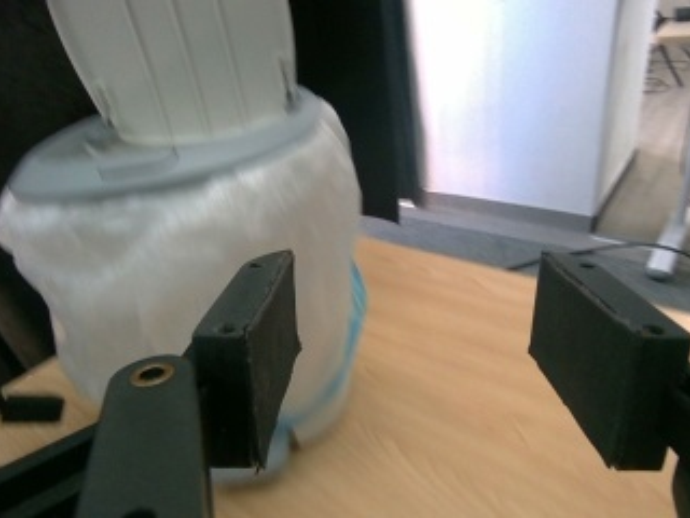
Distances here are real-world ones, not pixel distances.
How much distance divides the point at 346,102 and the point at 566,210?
910mm

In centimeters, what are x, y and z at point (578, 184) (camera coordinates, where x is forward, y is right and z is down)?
(163.8, 84.6, -26.9)

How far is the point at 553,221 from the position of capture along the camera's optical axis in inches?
69.04

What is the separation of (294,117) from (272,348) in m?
0.254

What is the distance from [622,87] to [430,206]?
2.829 feet

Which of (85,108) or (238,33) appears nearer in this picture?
(238,33)

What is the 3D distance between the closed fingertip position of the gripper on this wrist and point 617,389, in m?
0.051

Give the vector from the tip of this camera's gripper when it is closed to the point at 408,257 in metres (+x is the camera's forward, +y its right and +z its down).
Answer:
(0.497, 0.068, -0.008)

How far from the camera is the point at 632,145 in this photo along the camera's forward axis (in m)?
2.011

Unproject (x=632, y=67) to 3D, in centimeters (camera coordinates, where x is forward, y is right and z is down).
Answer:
(166.8, 107.3, -71.2)

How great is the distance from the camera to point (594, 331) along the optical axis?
0.257 ft

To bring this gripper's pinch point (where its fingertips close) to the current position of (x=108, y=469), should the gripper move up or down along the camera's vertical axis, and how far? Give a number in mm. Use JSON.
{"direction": "down", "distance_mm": 17}

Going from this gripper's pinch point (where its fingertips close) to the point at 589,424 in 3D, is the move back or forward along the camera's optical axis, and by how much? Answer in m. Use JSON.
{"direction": "back", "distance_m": 0.032}

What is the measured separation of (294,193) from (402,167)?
5.869 ft

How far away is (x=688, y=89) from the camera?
2914mm

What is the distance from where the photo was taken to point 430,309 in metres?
0.508

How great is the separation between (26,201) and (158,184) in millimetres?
79

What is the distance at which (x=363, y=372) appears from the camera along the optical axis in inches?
17.50

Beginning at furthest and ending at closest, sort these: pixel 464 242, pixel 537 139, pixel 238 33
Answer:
pixel 464 242 → pixel 537 139 → pixel 238 33

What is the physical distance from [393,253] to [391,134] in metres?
1.037

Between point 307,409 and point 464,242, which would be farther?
point 464,242

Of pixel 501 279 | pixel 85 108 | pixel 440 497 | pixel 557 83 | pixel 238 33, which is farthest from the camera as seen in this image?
pixel 557 83

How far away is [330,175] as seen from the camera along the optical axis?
11.13 inches

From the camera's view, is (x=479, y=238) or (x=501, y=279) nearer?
(x=501, y=279)

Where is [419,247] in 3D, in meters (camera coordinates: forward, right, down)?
(1.816, 0.293, -0.046)

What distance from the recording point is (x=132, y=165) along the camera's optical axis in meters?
0.257

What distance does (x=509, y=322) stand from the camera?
46.8 centimetres
